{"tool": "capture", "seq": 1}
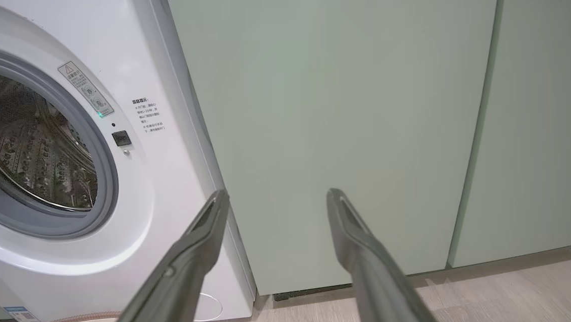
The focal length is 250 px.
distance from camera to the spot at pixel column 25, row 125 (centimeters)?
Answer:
48.0 cm
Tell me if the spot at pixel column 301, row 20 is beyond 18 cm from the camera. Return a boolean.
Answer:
true
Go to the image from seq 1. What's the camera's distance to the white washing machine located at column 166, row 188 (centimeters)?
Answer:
39.3 cm
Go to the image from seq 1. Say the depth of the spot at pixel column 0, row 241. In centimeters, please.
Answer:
45.2 cm
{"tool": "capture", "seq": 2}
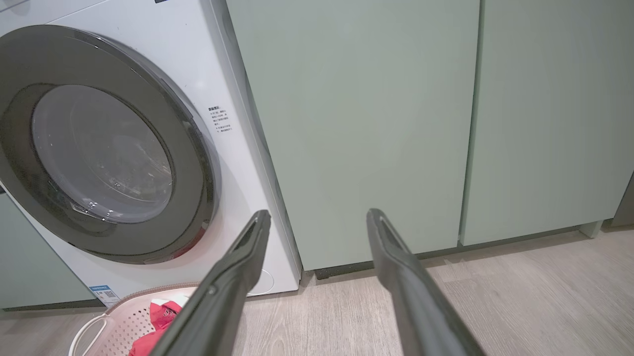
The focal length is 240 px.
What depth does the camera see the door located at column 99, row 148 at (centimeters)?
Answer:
52.1 cm
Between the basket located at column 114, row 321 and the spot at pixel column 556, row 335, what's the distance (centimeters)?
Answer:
102.4 cm
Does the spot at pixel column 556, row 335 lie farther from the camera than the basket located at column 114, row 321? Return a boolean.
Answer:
false
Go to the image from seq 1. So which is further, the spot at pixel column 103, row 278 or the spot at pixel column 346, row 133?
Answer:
the spot at pixel column 103, row 278
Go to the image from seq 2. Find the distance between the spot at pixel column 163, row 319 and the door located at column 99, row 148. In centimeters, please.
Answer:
43.5 cm
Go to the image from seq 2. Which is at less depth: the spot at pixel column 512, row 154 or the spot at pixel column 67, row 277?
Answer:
the spot at pixel column 512, row 154
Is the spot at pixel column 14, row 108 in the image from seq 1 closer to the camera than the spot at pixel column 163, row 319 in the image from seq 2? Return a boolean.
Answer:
true
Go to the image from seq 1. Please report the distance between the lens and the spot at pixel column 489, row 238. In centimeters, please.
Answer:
50.6 cm
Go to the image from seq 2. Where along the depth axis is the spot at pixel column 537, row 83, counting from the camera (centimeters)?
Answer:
45.5 cm
